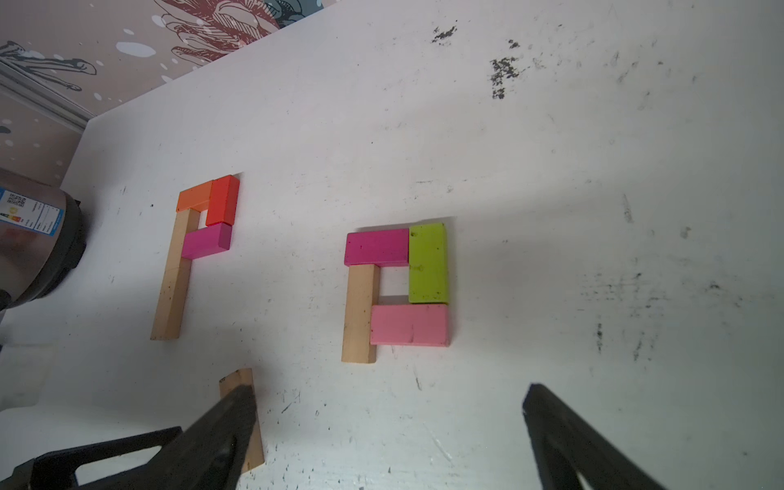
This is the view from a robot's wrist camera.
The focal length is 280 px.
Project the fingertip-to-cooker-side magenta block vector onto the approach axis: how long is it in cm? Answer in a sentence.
The approach depth from the fingertips to the cooker-side magenta block is about 22.5 centimeters.
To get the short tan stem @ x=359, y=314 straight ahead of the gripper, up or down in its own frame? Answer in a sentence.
In gripper coordinates, the vertical direction toward the short tan stem @ x=359, y=314 is down.
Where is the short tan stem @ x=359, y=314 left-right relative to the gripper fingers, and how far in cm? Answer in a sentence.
Measured left/right from the fingertips, the short tan stem @ x=359, y=314 sits 2.6 centimeters to the left.
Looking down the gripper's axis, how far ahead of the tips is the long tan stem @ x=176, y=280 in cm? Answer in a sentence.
The axial distance from the jaws to the long tan stem @ x=176, y=280 is 20.3 centimeters.
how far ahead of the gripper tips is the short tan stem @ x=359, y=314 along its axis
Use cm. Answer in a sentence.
To be level with the short tan stem @ x=359, y=314, the gripper must still advance 11.6 centimeters.
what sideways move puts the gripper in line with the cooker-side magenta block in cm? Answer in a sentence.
The arm's lateral step to align the jaws with the cooker-side magenta block is 21.7 centimeters to the left.
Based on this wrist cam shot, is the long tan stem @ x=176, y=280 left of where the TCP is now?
Yes.
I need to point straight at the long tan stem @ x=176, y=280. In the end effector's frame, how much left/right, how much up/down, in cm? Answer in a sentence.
The sideways and vertical offset from the gripper's axis to the long tan stem @ x=176, y=280 is 25.1 centimeters to the left and 9.3 centimeters down.
